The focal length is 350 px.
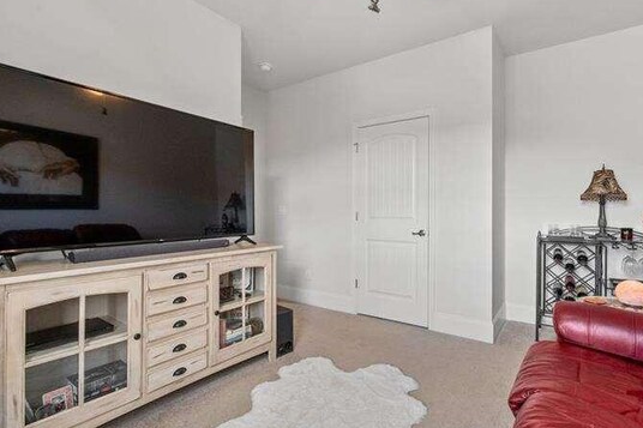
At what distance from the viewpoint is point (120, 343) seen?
1864 mm

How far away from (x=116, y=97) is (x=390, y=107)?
2.35 m

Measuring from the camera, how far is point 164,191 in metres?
2.18

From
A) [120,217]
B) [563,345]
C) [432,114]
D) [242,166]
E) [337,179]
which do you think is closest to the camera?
[563,345]

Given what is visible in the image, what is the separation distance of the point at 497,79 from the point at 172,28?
2654mm

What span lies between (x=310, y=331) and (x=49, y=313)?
6.47 ft

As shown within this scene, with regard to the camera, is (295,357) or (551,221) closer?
(295,357)

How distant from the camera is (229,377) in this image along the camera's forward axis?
2.39 meters

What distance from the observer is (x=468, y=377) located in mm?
2291

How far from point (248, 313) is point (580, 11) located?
335 cm

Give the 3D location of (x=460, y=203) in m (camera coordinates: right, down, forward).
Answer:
(1.23, -0.10, 3.05)

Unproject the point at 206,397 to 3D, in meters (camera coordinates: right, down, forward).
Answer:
(-0.66, 1.07, 2.14)

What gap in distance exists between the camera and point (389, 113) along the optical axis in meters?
3.45

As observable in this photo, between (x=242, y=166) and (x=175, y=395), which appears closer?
(x=175, y=395)

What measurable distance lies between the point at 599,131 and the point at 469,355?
7.41 ft

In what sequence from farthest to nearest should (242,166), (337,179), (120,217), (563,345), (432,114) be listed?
1. (337,179)
2. (432,114)
3. (242,166)
4. (120,217)
5. (563,345)

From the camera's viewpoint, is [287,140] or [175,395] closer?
[175,395]

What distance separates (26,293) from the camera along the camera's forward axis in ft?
5.04

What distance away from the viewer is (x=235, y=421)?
6.15 feet

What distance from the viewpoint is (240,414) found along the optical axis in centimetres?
196

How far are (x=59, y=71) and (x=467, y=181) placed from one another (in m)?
2.92

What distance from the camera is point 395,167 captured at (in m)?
3.43

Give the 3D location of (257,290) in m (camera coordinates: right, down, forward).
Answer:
(-0.45, 0.54, 2.56)
